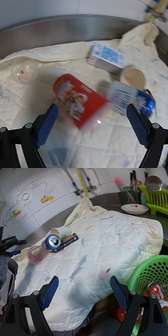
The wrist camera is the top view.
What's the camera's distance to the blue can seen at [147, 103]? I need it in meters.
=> 0.181 m
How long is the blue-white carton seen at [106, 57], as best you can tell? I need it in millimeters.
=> 108 mm
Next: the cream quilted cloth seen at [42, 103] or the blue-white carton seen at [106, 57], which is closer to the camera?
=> the cream quilted cloth
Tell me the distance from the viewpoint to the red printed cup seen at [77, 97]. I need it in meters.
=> 0.167 m
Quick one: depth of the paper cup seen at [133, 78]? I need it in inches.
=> 9.7 in
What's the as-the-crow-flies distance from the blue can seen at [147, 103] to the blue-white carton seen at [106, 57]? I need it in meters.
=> 0.166 m
